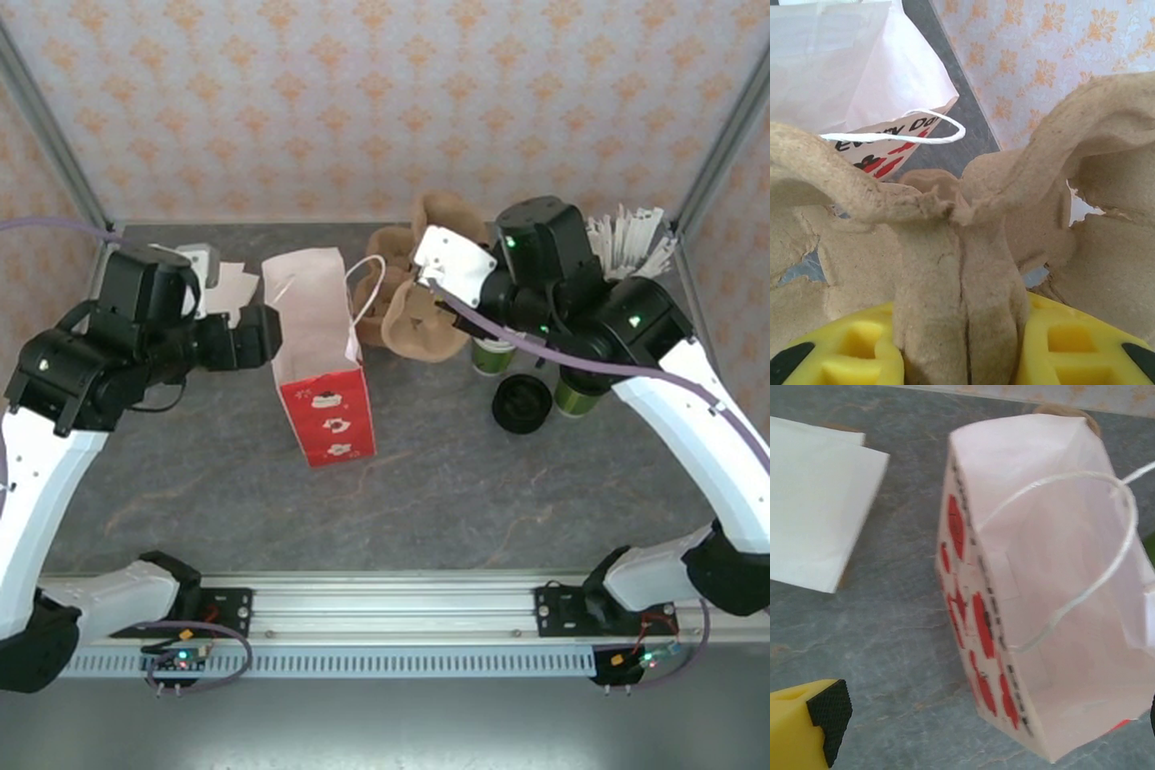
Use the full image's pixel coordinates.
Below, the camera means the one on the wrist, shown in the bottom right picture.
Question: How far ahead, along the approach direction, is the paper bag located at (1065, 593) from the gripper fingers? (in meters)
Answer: roughly 0.234 m

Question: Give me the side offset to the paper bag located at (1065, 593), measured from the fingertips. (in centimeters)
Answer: 7.0 cm to the right

